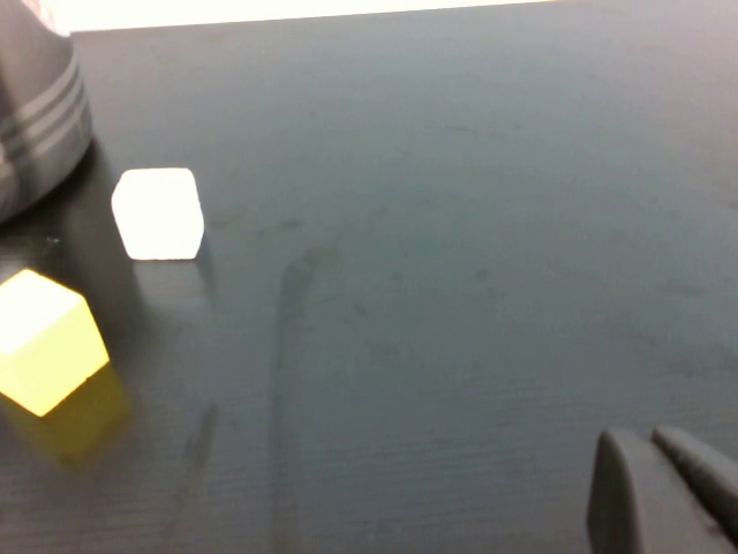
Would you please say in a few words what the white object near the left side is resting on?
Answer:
On the dark tabletop
Guess how far the spot at pixel (25,149) is from the lens. Use inches.
Answer:
15.3
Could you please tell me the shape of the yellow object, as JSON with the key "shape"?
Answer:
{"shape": "cube"}
Of the yellow block located at (46,339) and the white block located at (159,212), is the latter farther from the camera? Write 1 for yes and 0 for no.
Answer:
1
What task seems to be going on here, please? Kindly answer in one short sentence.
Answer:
The gripper seems to be getting ready to pick up or move small blocks.
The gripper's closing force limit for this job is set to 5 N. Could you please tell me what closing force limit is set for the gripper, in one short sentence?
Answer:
The gripper's closing force limit is 5 N.
